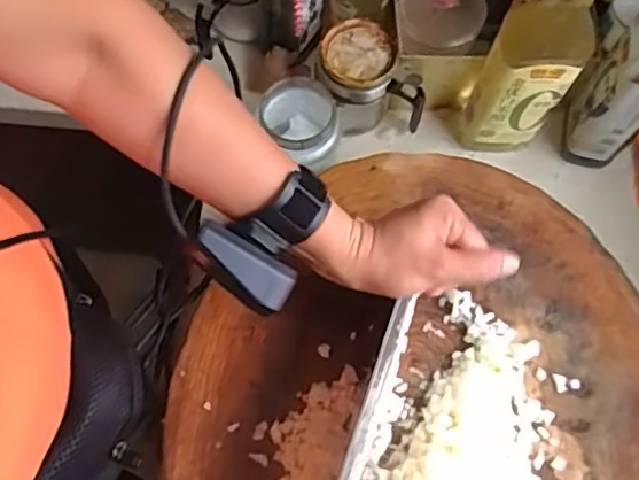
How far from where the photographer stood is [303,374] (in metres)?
0.511

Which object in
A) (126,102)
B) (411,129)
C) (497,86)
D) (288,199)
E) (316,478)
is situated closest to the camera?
(126,102)

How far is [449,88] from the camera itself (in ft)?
2.134

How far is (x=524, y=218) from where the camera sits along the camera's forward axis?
564 mm

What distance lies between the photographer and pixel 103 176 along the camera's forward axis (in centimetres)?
71.1

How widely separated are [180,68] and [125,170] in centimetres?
36.7

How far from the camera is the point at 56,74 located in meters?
0.342

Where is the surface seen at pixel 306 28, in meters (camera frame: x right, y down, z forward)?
(-0.014, -0.216, 0.651)

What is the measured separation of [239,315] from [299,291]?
0.052 m

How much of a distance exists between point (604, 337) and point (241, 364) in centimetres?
28.3

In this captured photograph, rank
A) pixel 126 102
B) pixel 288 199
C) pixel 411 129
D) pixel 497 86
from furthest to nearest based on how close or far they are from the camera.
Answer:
pixel 411 129
pixel 497 86
pixel 288 199
pixel 126 102

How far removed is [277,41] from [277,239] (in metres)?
0.310

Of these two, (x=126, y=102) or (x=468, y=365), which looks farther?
(x=468, y=365)

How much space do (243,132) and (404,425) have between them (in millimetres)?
253

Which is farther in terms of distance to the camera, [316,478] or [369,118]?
[369,118]

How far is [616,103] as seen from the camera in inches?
22.46

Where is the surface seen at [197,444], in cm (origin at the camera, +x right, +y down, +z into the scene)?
(-9.1, 14.9, 49.2)

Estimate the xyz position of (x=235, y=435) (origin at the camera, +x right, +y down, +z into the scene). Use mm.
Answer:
(-63, 143, 494)

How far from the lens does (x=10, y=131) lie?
0.686 metres

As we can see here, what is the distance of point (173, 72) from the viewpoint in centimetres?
36.5

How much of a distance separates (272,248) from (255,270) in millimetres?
21

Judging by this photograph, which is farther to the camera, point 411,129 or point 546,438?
point 411,129

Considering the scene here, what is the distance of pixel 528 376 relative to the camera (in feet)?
1.714
